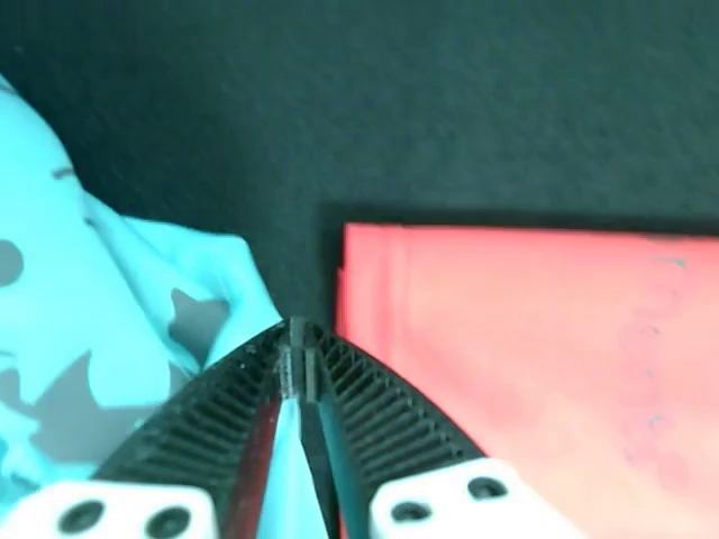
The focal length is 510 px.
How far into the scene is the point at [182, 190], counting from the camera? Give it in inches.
7.3
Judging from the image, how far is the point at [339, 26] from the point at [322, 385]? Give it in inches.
4.9
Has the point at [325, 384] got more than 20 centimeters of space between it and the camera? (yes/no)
no
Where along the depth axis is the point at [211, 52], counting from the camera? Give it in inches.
7.1
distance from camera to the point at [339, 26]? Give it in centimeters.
17.3
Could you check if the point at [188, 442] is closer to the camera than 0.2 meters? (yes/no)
yes
